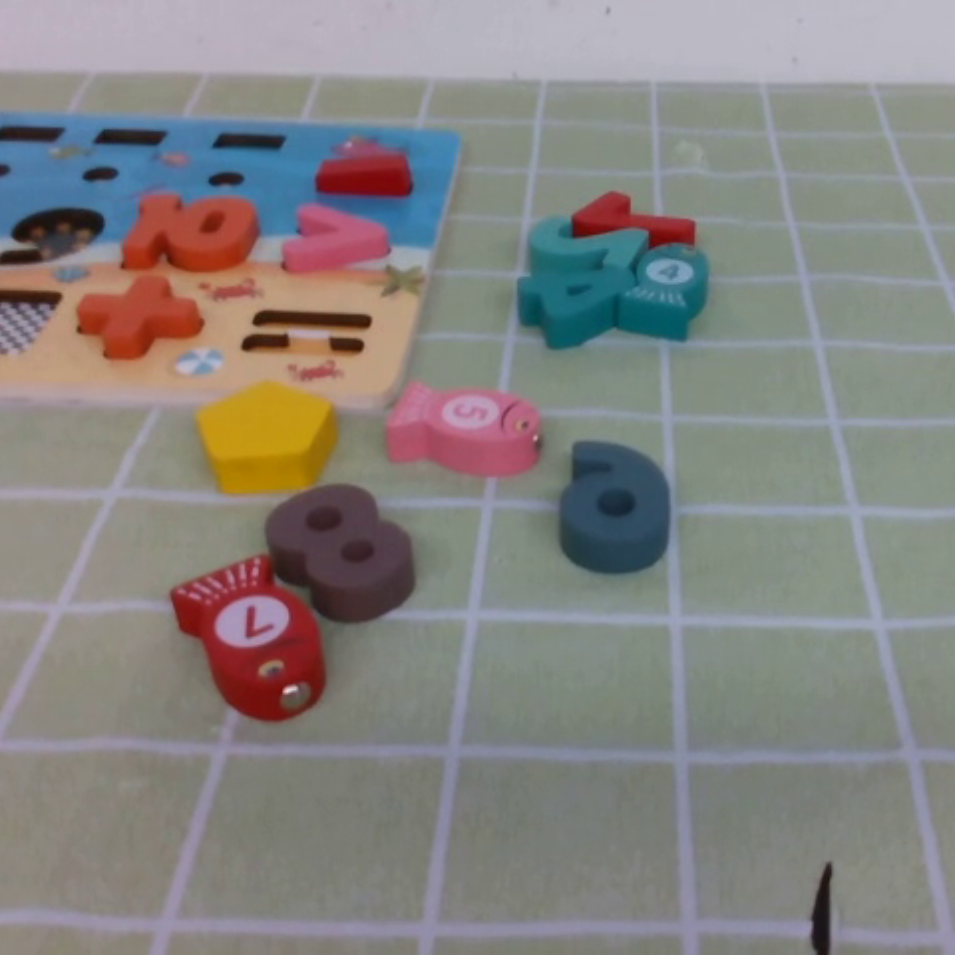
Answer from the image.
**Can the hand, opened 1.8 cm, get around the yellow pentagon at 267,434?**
No.

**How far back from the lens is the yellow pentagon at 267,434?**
37.6 cm.

